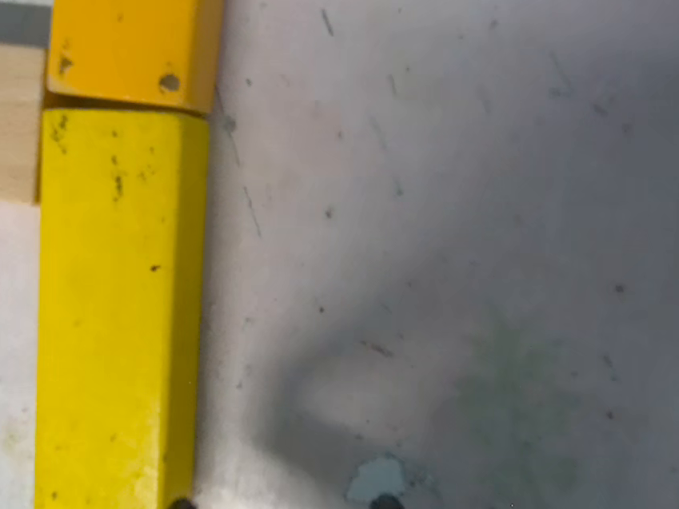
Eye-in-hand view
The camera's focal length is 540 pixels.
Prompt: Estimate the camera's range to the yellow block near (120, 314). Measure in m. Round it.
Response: Looks like 0.10 metres.

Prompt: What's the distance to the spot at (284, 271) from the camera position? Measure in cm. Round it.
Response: 11 centimetres from the camera.

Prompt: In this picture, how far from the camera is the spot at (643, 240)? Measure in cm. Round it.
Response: Roughly 10 centimetres from the viewpoint.

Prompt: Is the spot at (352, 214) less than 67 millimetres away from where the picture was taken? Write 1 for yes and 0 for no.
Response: 0

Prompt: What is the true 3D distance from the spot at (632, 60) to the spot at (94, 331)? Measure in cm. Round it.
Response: Best guess: 11 centimetres.

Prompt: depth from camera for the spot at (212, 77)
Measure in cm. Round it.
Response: Depth: 10 centimetres.

